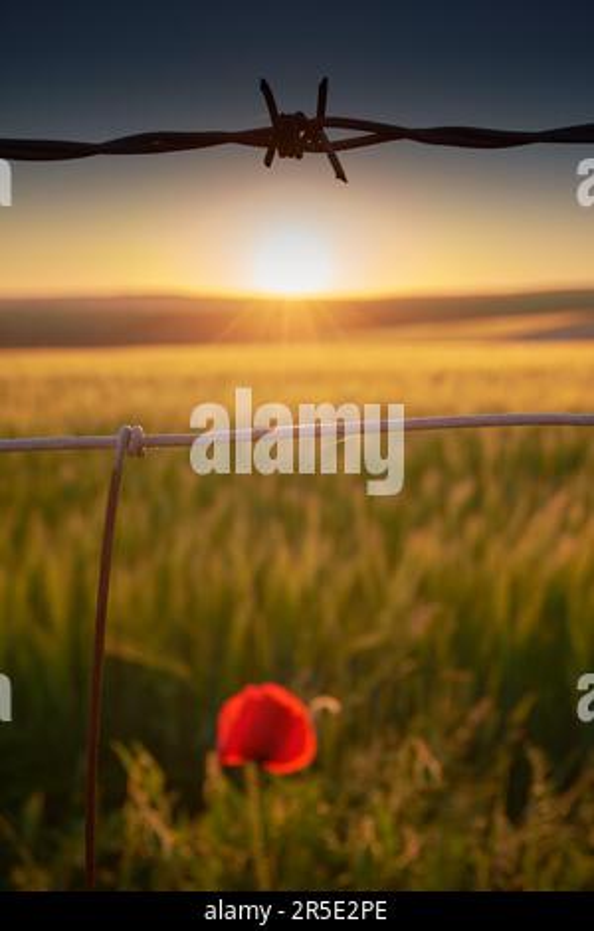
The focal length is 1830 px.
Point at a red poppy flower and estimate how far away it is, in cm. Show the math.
Position in the image: (266, 729)
Edge pixels: (218, 718), (315, 743)
Span in pixels = sqrt((315 - 218)**2 + (743 - 718)**2) = 100 px
Real span ~ 6.3 cm
Depth = focal length * real span / span in pixels = 1830 * 6.3 / 100 = 115.3 cm
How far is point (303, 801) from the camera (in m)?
1.349
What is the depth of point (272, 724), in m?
1.149
